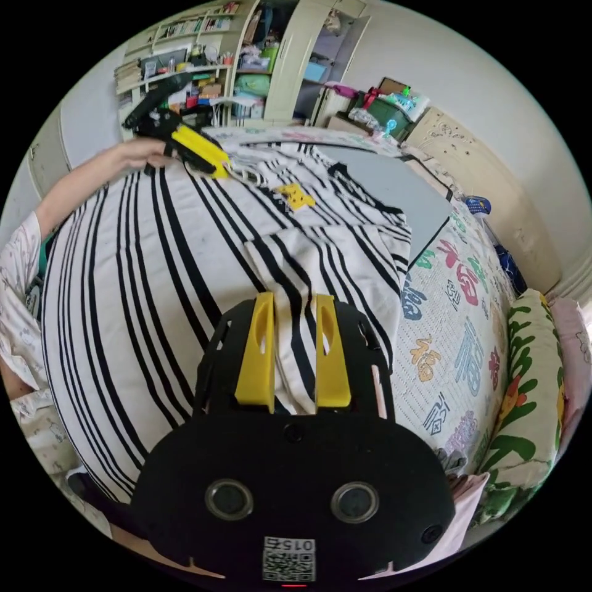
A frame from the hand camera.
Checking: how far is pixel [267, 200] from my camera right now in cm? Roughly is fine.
38
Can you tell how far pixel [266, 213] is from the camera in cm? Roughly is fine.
36
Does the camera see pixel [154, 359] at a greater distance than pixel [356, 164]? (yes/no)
No
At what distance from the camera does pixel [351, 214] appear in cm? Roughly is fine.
42
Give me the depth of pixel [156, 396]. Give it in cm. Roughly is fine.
18
